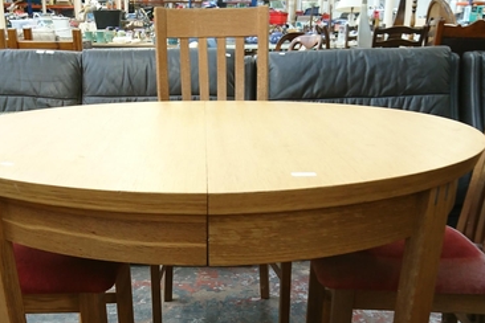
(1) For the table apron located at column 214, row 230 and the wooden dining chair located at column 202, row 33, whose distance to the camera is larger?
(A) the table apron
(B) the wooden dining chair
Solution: (B)
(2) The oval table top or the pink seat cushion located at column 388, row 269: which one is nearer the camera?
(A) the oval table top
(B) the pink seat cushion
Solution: (A)
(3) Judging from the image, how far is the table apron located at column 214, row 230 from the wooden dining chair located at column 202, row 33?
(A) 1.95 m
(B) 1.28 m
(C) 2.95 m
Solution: (B)
